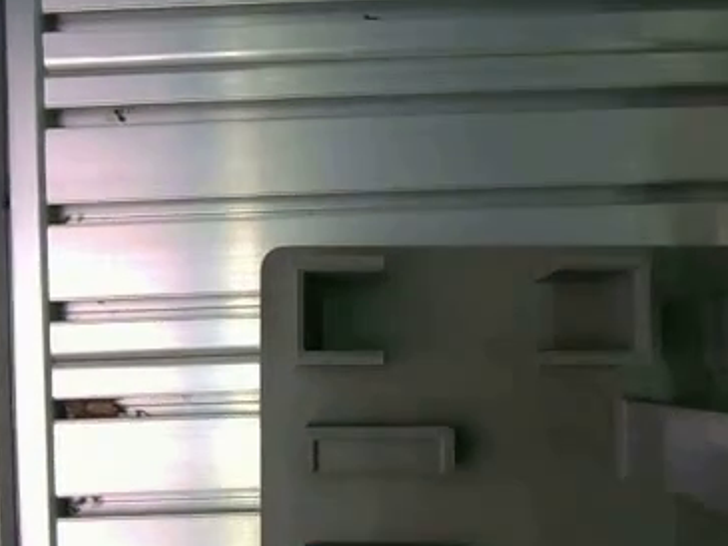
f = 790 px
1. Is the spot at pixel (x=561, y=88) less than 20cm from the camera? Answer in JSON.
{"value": false}
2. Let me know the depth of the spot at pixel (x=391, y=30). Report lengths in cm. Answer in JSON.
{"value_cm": 33.1}
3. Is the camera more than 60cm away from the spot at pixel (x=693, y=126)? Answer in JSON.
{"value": false}
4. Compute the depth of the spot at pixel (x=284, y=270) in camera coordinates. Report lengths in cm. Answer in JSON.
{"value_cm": 31.4}
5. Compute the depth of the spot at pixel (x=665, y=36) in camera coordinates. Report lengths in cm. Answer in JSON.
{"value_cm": 33.2}
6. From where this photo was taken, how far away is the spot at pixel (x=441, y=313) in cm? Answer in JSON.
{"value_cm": 31.3}
